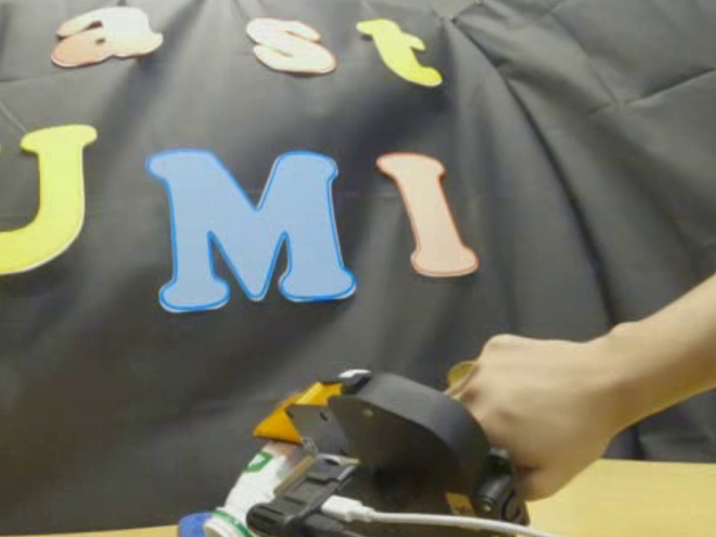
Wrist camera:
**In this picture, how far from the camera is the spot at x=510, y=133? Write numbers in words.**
one hundred twenty-two centimetres

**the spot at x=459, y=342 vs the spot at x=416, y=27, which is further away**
the spot at x=416, y=27

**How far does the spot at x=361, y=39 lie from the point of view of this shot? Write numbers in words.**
one hundred twenty-two centimetres

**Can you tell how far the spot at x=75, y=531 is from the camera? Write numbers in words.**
sixty-two centimetres

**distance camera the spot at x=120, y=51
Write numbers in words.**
ninety-seven centimetres

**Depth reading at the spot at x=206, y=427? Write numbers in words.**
seventy-six centimetres

